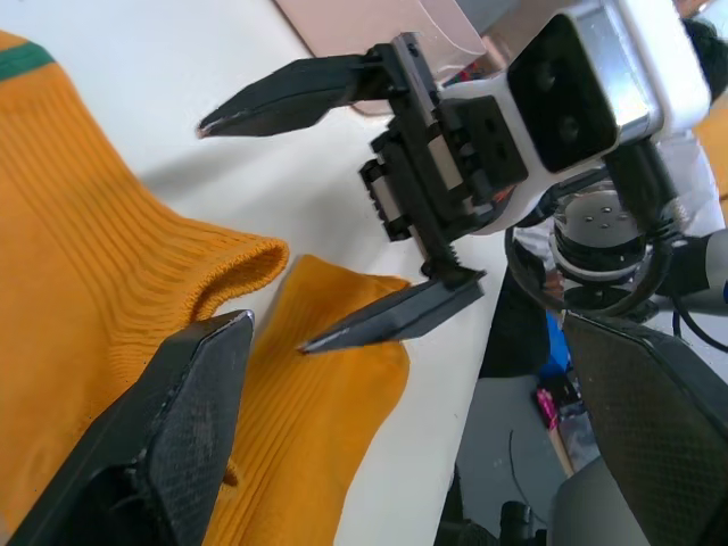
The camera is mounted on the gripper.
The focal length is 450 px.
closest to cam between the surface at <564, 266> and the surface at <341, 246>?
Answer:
surface at <341, 246>
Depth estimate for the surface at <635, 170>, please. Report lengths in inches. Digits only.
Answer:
4.8
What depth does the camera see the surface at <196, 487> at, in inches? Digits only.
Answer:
2.7
